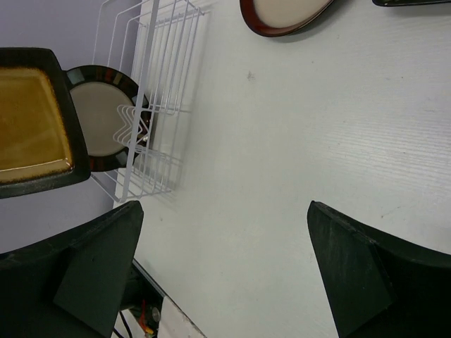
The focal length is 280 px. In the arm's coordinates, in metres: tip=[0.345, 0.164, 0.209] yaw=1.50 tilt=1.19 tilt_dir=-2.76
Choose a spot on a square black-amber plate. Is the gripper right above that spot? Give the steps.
Square black-amber plate: pixel (41, 59)
Spot straight below the gripper: (372, 205)
Gap right in the image: about -0.289 m
Gap up in the image: about 0.187 m
Image right, in the arm's axes = (cos(yaw), sin(yaw)) = (cos(1.50), sin(1.50)) = (0.071, 0.997)
Image up, in the arm's axes = (-sin(yaw), cos(yaw)) = (-0.997, 0.071)
Move = gap right * image right + gap up * image up = -0.289 * (0.071, 0.997) + 0.187 * (-0.997, 0.071) = (-0.207, -0.275) m
New position = tip + move = (0.345, 0.164) + (-0.207, -0.275) = (0.138, -0.111) m
Distance to move = sqrt((-0.207)^2 + (-0.275)^2) = 0.344 m
Lined up (within 0.02 m)? 0.344 >= 0.02, so no
